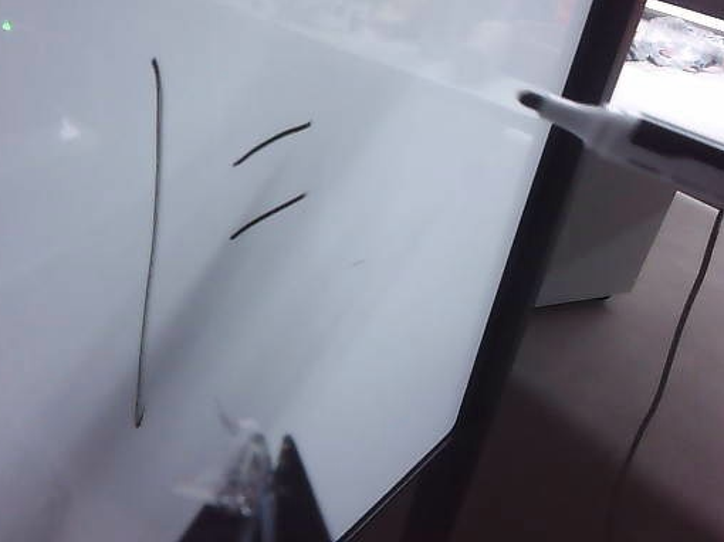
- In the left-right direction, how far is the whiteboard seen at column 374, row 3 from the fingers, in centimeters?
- Right by 2.2 cm
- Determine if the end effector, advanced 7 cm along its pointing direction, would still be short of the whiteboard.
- Yes
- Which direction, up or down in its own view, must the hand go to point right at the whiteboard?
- Up
